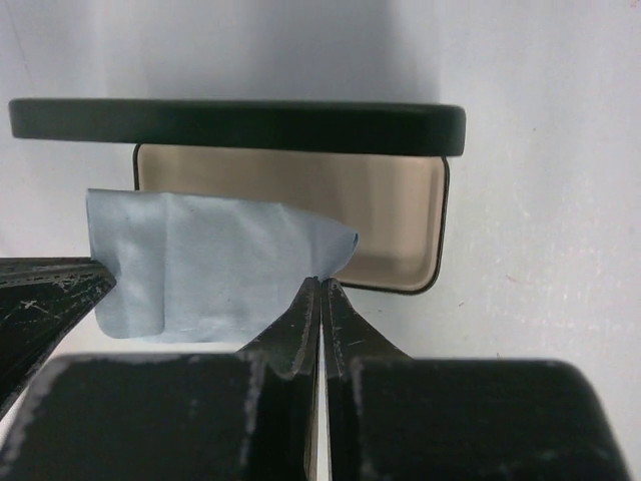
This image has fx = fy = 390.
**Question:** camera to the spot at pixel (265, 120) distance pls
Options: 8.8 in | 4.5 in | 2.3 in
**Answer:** 4.5 in

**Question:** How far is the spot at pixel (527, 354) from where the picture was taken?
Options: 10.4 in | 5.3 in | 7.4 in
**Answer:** 7.4 in

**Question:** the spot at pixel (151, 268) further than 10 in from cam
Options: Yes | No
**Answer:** No

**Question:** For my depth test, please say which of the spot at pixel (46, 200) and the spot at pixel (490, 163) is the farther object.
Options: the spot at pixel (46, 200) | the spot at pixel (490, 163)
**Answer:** the spot at pixel (46, 200)

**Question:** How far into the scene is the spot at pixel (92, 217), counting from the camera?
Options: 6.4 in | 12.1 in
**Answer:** 6.4 in

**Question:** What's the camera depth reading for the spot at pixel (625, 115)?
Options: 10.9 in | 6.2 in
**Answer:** 6.2 in

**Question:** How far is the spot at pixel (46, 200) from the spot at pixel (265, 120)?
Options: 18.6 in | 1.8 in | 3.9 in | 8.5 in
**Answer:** 8.5 in

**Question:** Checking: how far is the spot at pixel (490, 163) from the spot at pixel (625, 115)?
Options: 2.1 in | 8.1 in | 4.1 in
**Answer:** 2.1 in

